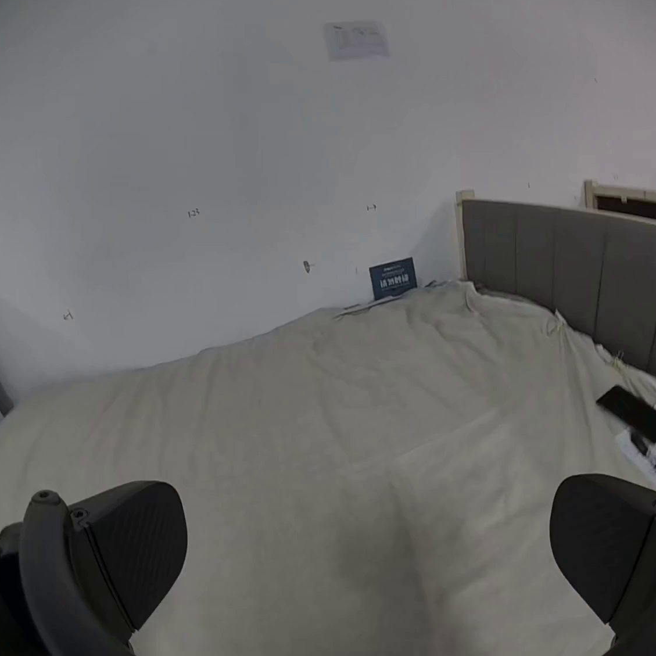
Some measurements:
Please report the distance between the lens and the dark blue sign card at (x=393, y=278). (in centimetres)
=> 126.7 centimeters
